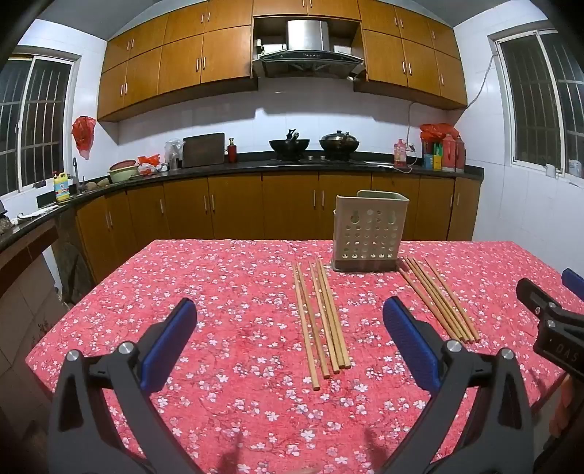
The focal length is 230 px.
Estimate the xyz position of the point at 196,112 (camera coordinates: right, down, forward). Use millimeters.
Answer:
(-918, -1222, 1790)

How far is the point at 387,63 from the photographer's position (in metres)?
1.322

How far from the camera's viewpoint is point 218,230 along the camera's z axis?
62.94 inches

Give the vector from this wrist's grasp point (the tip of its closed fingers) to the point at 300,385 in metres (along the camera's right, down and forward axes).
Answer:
(0.010, 0.119, 0.066)

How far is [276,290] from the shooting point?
36.9cm

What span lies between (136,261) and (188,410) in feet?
1.381

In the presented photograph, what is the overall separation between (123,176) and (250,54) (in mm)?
1577

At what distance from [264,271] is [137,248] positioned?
5.769ft

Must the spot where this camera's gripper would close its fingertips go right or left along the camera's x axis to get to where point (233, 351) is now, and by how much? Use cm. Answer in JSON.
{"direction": "left", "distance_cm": 6.9}

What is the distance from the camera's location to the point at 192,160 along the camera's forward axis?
1.878 m

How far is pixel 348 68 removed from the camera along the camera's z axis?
4.676 ft

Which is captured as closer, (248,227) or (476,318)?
(476,318)

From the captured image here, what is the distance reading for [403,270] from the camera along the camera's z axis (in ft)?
1.363

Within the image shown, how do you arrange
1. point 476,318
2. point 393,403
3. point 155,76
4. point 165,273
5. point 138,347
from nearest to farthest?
point 138,347
point 393,403
point 476,318
point 165,273
point 155,76

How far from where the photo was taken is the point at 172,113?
1777 mm

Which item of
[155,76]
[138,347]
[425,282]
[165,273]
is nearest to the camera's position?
[138,347]

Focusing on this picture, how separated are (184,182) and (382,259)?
1.484 m

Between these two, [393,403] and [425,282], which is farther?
[425,282]

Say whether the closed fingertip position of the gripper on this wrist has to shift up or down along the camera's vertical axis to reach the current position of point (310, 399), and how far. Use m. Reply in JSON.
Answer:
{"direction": "down", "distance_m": 0.126}

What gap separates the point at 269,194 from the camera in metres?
1.515

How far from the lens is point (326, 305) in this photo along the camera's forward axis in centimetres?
31.8

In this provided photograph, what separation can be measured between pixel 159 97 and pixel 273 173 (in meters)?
1.330

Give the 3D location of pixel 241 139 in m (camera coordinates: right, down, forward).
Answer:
(-0.463, -0.909, 1.902)

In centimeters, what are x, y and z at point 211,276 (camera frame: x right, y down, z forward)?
(-15.2, 7.4, 40.7)

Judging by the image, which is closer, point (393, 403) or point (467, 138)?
point (393, 403)

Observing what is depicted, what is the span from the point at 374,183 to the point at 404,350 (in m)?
1.573

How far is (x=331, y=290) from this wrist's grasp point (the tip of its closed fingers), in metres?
0.250
